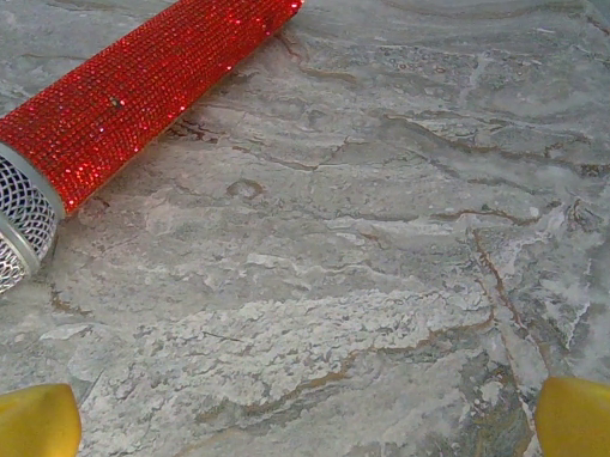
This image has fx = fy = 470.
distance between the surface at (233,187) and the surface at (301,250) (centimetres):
4
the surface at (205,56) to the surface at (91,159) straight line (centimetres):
7
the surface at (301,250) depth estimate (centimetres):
18
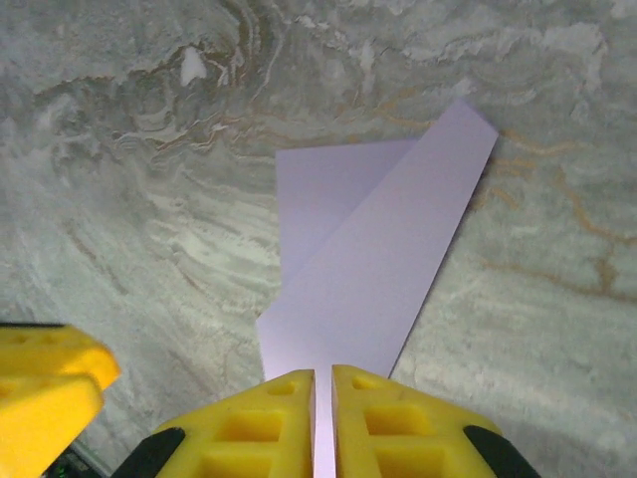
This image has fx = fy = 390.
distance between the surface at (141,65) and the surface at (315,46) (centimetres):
13
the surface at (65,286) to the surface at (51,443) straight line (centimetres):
27
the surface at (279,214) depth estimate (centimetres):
17
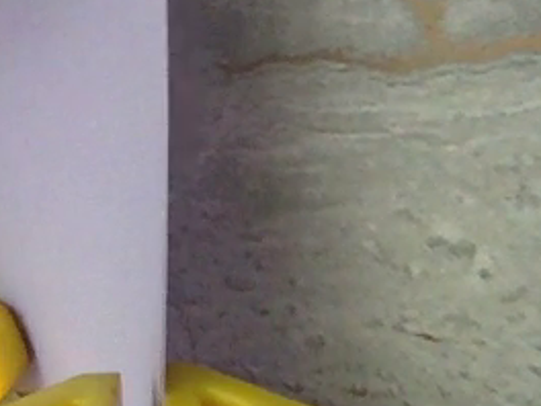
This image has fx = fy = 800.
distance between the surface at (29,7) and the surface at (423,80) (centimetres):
7
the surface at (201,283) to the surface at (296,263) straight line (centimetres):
2
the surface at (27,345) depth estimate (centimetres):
16
